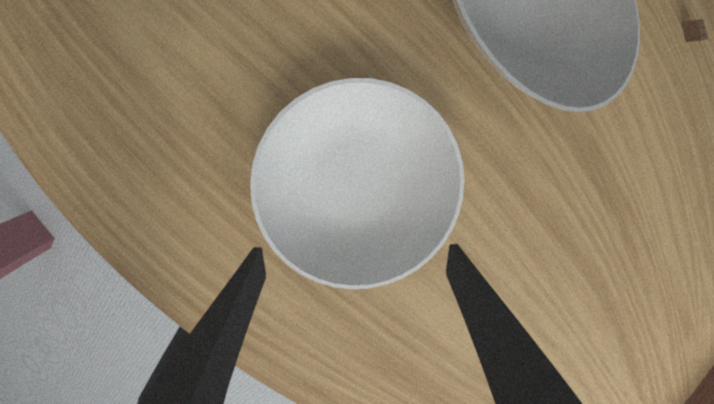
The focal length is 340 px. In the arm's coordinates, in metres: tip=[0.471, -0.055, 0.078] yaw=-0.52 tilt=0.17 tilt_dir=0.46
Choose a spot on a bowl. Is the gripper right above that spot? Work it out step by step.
Bowl: pixel (357, 183)
Spot straight below the gripper: (341, 204)
Error right in the image ≈ 0.011 m
Error up in the image ≈ 0.015 m
Image right, in the arm's axes = (cos(yaw), sin(yaw)) = (cos(-0.52), sin(-0.52)) = (0.868, -0.497)
Image up, in the arm's axes = (-sin(yaw), cos(yaw)) = (0.497, 0.868)
Move = error right · image right + error up · image up = 0.011 · (0.868, -0.497) + 0.015 · (0.497, 0.868) = (0.017, 0.008) m
Target = tip + move = (0.471, -0.055) + (0.017, 0.008) = (0.488, -0.047) m
Distance to move = √(0.017² + 0.008²) = 0.019 m
Lined up (within 0.02 m)? 0.019 < 0.02, so yes
